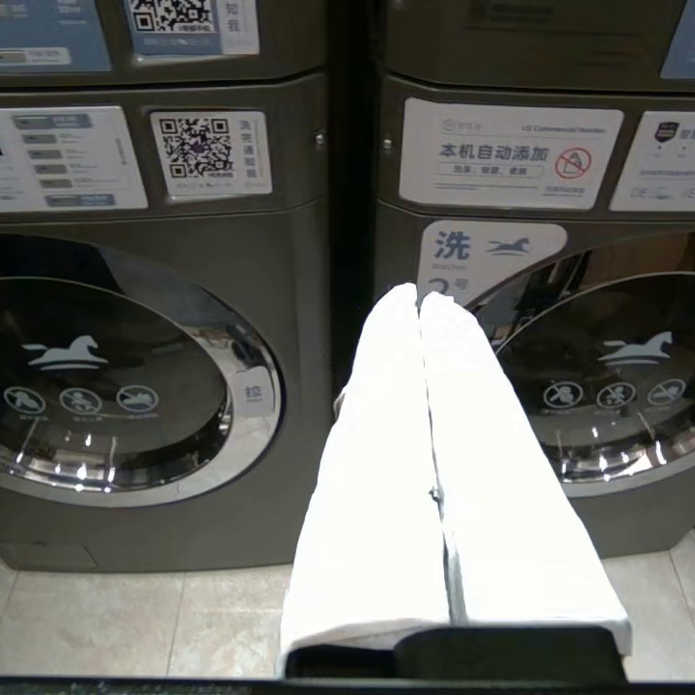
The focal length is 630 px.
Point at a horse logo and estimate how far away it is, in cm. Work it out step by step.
Location: (645, 353)
Endpoints: (599, 357), (662, 347)
Size in the image = sqrt((662 - 599)^2 + (357 - 347)^2) = 64 px
Physical size: about 8.0 cm
Distance from the camera = focal length * physical size / size in the image = 630 * 8.0 / 64 = 78.8 cm
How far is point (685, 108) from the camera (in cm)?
54.2
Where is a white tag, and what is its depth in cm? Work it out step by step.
Location: (490, 155)
Endpoints: (401, 150), (607, 161)
Size in the image = sqrt((607 - 401)^2 + (161 - 150)^2) = 206 px
Physical size: about 19.0 cm
Distance from the camera = focal length * physical size / size in the image = 630 * 19.0 / 206 = 58.1 cm
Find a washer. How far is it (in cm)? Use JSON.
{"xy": [662, 225], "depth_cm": 63.7}
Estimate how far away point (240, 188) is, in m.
0.602
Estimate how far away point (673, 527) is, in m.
1.199
